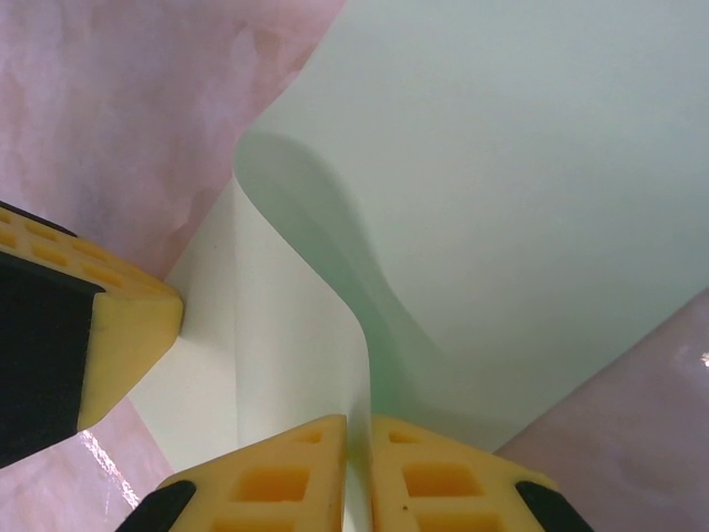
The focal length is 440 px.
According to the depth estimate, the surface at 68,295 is 9 centimetres from the camera.
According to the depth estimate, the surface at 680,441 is 8 centimetres from the camera.
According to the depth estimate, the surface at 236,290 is 12 centimetres from the camera.
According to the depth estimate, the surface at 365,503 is 9 centimetres from the camera.
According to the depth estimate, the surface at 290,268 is 11 centimetres from the camera.
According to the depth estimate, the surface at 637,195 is 8 centimetres from the camera.
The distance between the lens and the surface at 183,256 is 13 centimetres.
